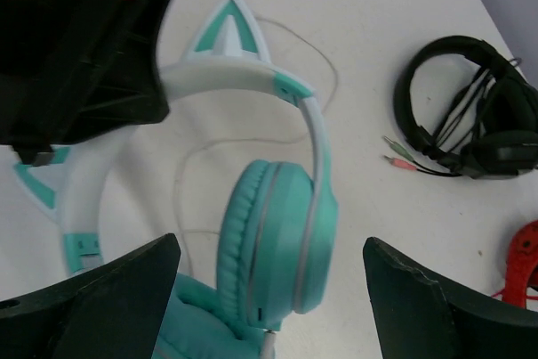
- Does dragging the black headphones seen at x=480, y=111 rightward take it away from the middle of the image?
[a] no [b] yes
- [b] yes
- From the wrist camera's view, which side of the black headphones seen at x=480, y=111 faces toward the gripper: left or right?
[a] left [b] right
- [a] left
